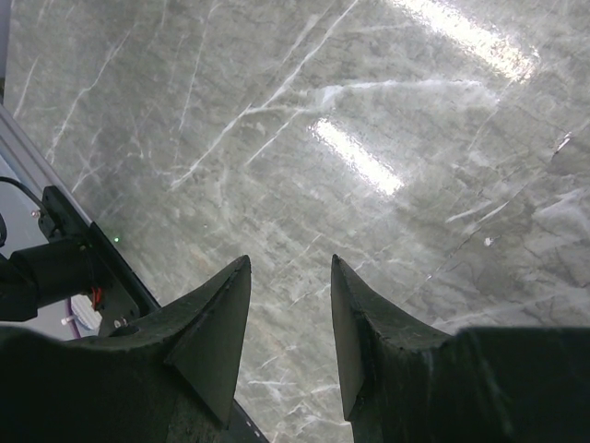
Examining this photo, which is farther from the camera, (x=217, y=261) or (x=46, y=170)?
(x=46, y=170)

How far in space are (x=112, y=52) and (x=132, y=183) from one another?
0.12 metres

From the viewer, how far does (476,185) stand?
0.604 feet

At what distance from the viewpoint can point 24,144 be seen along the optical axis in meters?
0.45

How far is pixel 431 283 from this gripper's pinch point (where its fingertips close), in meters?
0.10

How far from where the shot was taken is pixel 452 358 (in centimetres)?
3.6

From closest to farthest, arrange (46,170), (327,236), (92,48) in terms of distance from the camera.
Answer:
(327,236) < (92,48) < (46,170)

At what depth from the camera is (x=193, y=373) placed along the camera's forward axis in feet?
0.25

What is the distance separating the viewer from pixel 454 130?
0.18 m

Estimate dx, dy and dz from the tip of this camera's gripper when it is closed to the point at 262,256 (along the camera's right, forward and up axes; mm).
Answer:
(-25, 124, -9)

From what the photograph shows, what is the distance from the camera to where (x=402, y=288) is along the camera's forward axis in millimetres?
218

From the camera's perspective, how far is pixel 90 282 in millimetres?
390

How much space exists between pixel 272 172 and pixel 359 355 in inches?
7.54

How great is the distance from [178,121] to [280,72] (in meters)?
0.11

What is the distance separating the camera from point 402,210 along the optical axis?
208 mm

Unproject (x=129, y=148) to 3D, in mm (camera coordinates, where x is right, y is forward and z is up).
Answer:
(-160, 335, 66)

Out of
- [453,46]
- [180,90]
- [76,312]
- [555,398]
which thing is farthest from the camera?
[76,312]

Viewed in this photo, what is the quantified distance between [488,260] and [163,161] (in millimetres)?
260

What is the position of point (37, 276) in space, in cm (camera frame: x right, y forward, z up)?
(-25.6, 34.6, -5.5)

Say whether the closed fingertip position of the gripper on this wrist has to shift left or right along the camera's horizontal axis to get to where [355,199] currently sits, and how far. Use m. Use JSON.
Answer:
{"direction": "right", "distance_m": 0.038}

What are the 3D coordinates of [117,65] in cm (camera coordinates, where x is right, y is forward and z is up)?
(-16.4, 31.9, 13.7)

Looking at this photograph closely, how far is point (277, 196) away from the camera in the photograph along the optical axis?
254mm

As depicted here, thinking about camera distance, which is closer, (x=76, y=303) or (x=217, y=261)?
(x=217, y=261)

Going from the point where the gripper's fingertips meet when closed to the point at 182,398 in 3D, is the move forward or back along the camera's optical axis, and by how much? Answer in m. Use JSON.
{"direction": "back", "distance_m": 0.080}

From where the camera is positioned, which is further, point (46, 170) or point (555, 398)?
point (46, 170)

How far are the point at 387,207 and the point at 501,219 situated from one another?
2.33 inches

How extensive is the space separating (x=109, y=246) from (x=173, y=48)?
22.3 cm
